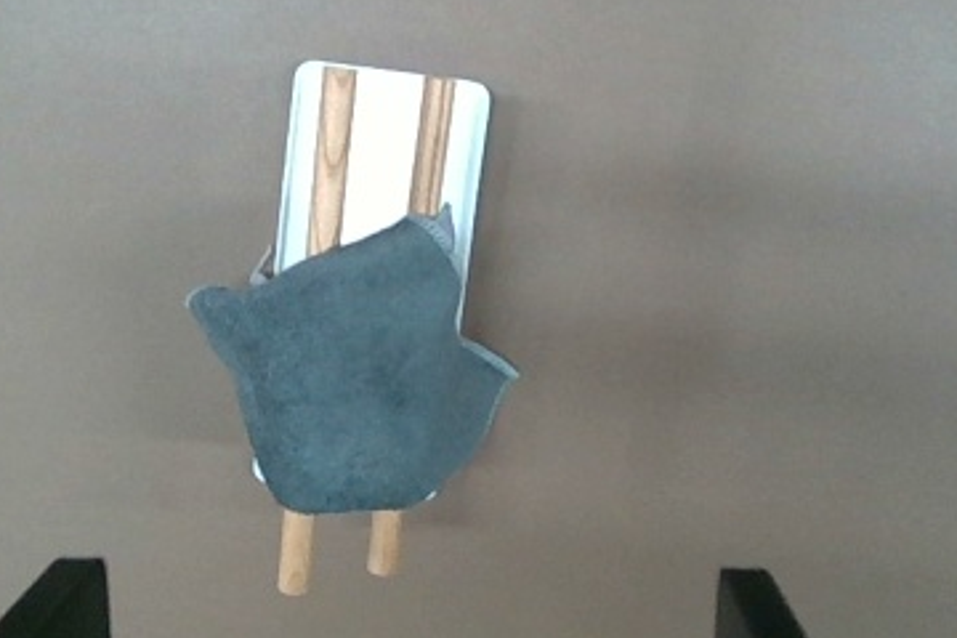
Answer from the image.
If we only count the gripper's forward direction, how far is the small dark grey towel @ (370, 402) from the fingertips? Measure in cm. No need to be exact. Something like 30 centimeters.
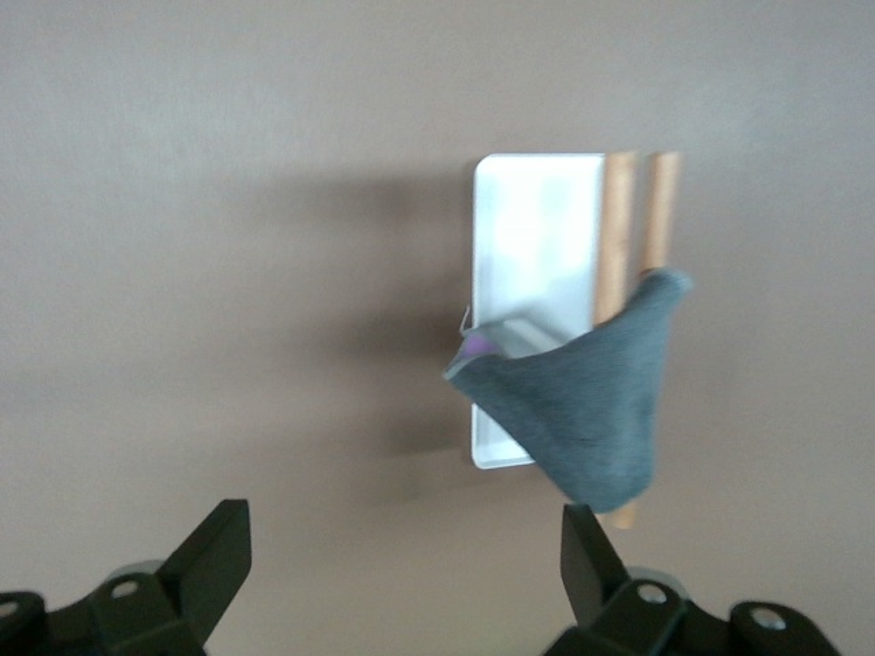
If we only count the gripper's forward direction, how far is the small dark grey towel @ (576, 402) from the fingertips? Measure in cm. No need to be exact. Something like 12 centimeters.
